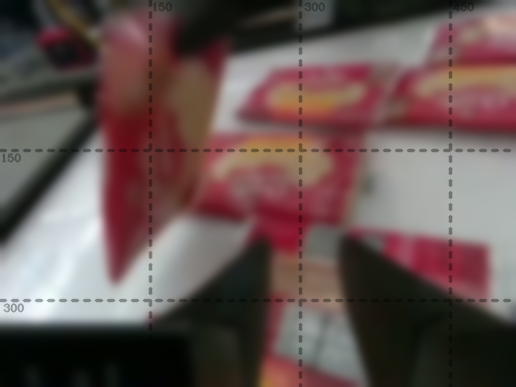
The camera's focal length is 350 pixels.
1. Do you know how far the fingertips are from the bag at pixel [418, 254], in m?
0.131 m.
